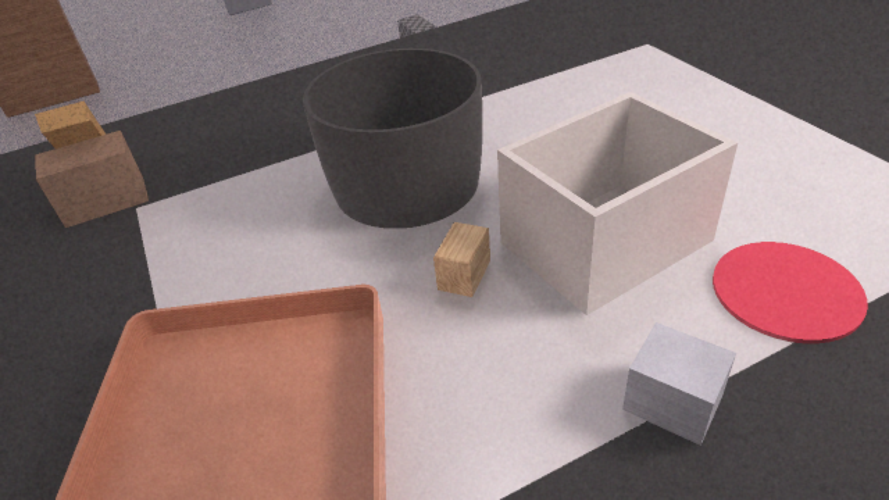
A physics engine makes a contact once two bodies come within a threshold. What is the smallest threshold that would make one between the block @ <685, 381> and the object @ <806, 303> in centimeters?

6.3

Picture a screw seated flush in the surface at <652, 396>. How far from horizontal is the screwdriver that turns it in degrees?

0

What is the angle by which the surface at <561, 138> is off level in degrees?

90

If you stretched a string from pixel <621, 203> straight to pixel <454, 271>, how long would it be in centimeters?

12.9

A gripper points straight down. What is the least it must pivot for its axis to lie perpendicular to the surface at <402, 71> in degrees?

89

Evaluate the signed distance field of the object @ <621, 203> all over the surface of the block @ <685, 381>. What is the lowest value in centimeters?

5.6

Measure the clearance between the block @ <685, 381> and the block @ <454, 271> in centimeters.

13.2

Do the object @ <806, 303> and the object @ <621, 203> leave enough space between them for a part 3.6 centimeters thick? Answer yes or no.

no

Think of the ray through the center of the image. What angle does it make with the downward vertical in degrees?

49

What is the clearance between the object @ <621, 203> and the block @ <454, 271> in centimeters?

2.0

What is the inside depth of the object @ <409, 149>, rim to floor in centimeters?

9.5

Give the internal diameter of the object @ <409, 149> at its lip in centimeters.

14.3

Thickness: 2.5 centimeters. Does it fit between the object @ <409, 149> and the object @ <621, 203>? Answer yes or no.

yes

